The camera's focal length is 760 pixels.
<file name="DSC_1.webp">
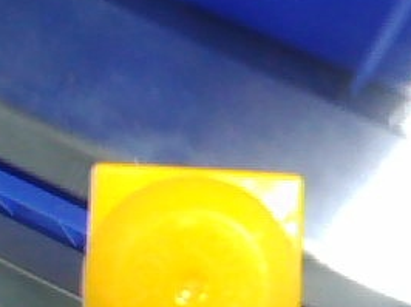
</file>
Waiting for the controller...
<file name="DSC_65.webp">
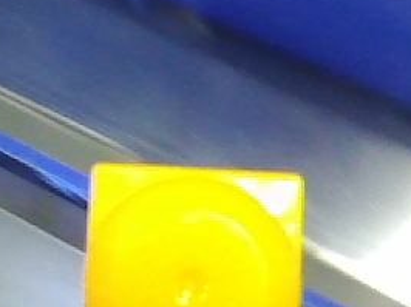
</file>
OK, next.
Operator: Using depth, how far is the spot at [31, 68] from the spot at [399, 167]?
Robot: 10.9 cm.
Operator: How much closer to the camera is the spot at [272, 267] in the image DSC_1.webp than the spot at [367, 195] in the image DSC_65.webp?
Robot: 11.9 cm.
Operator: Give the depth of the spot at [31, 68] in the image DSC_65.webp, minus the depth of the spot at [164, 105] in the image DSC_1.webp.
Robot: 3.5 cm.
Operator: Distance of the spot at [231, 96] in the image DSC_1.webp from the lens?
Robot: 19.2 cm.
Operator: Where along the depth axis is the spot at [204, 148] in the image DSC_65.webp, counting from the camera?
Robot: 21.7 cm.
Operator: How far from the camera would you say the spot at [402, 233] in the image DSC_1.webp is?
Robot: 18.1 cm.
